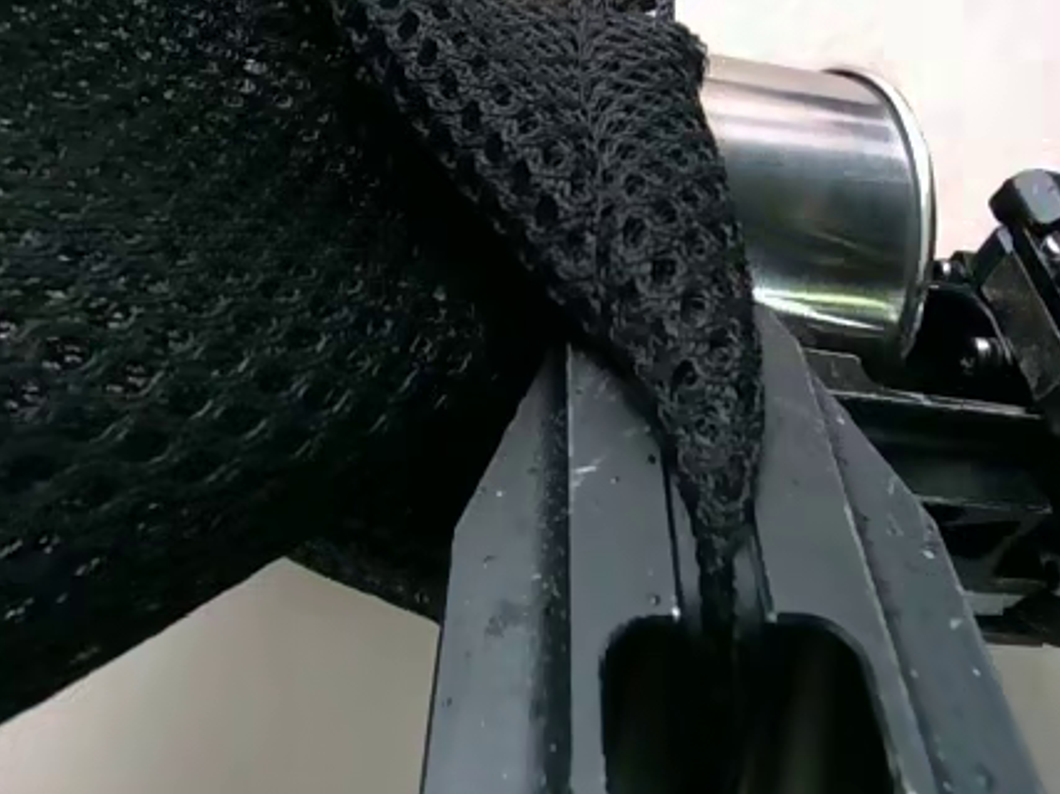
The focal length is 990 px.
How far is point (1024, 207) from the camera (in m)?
0.115
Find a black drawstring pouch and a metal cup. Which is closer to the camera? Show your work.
Black drawstring pouch: at (93, 231), depth ≈ 7.7 cm
Metal cup: at (815, 197), depth ≈ 10.7 cm
Comparison: 7.7 < 10.7
Closer to the camera: black drawstring pouch
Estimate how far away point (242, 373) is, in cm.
7.3
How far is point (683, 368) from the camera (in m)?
0.068
